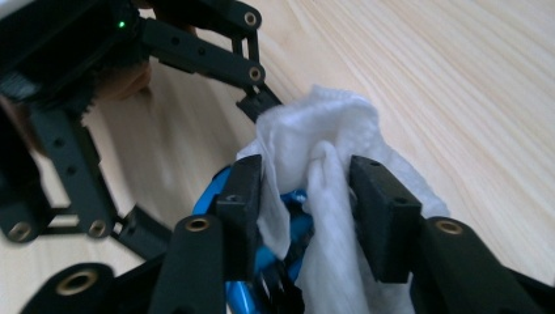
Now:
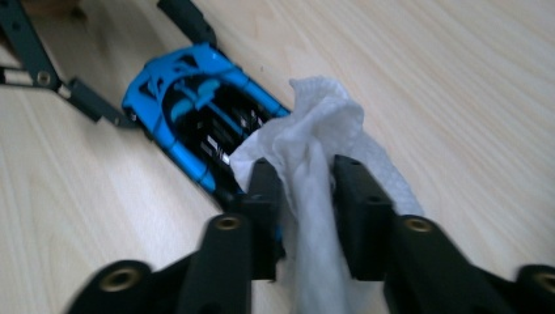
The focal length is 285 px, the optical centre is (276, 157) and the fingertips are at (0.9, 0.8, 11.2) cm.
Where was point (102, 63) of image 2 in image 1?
[165, 155]
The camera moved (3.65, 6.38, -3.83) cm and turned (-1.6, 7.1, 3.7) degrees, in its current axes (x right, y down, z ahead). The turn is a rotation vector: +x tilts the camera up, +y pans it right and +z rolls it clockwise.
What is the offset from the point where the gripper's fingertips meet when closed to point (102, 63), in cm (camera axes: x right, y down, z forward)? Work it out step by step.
Same point in image 1: (165, 155)
Lens distortion: small
With the camera's turn undone = (165, 155) rotated by (1.6, -7.1, -3.7) degrees = (122, 155)
Disparity in y = 155 - 63 = 92 px
Pixels from centre = 155 - 157 = -2 px
Depth = (focal length × move down - pixels from centre × move ahead) / disparity = (285 × 6.38 - (-2) × (-3.83)) / 92 = (1818.3 - 7.66) / 92 = 1810.64 / 92 = 19.7 cm
Right of the camera = (x - centre x) × depth / focal length = (102 - 276) × 19.7 / 285 = -12.0 cm
Down from the camera = (y - centre y) × depth / focal length = (63 - 157) × 19.7 / 285 = -6.5 cm
Offset = (right, down, depth) - fingertips = (-12.0, -6.5, 19.7) - (0.9, 0.8, 11.2) = (-12.9, -7.3, 8.5) cm
Between the fingers? no
